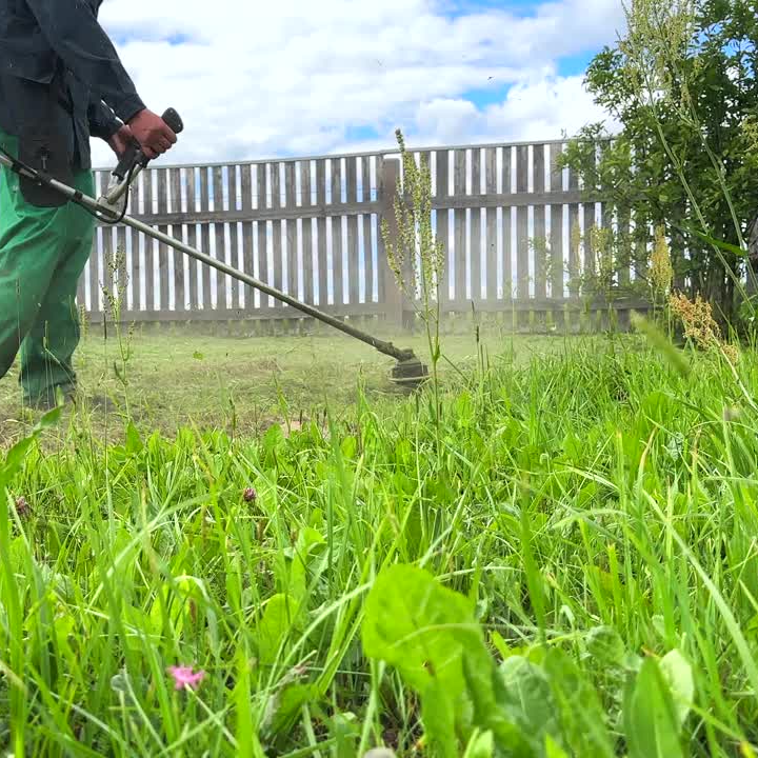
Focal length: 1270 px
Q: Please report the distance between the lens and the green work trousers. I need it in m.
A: 4.02 m.
